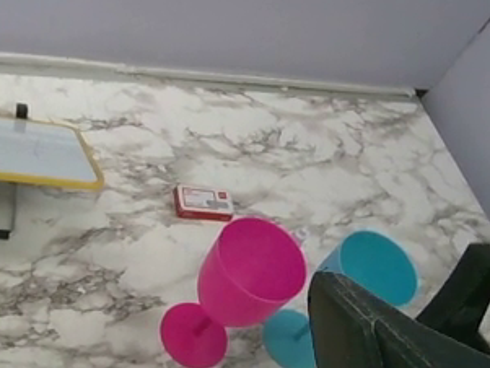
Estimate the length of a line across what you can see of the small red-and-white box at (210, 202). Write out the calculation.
True size ~ 7.2 cm
Endpoints: (174, 201), (231, 204)
Apparent size = sqrt((231 - 174)**2 + (204 - 201)**2) = 57 px
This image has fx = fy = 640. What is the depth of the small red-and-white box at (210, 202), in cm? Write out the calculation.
Distance = focal length * true size / apparent size = 640 * 7.2 / 57 = 80.8 cm
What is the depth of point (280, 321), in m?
0.712
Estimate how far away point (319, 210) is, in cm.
84.4
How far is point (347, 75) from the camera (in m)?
1.026
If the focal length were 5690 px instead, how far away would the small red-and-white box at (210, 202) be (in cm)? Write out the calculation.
Distance = focal length * true size / apparent size = 5690 * 7.2 / 57 = 718.7 cm
